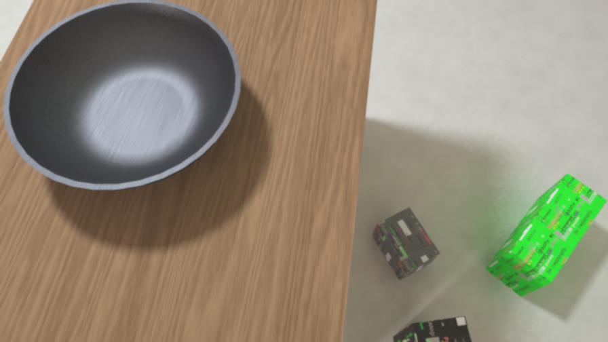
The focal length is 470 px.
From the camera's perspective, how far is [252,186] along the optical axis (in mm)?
279

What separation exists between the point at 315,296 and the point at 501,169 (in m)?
0.688

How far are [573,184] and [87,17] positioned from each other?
2.299 ft

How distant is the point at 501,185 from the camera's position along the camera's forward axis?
82.8 cm

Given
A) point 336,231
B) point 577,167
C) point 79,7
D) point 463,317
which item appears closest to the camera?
point 336,231

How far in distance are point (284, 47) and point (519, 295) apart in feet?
2.008

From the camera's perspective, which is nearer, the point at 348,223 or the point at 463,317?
the point at 348,223

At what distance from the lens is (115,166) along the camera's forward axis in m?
0.275

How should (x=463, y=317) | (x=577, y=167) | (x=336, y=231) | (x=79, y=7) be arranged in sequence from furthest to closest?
(x=577, y=167) > (x=463, y=317) > (x=79, y=7) > (x=336, y=231)

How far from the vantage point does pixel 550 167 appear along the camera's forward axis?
0.845 m

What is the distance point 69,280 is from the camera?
0.252 metres

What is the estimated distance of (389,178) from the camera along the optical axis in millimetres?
829

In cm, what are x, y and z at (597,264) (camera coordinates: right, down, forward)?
(47.6, 15.2, 76.8)

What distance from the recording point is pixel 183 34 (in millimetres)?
303

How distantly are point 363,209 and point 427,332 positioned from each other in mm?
261

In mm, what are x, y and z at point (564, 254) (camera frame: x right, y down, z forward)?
(370, 118, 670)

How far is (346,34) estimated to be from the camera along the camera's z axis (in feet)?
1.088

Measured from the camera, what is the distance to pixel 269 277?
0.255m

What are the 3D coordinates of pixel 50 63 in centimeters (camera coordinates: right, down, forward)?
(-15.4, -6.5, 28.7)

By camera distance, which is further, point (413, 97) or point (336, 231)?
point (413, 97)

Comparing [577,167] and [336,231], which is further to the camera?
[577,167]

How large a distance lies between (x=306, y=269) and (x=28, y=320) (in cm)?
14.5

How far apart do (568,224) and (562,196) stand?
0.145ft
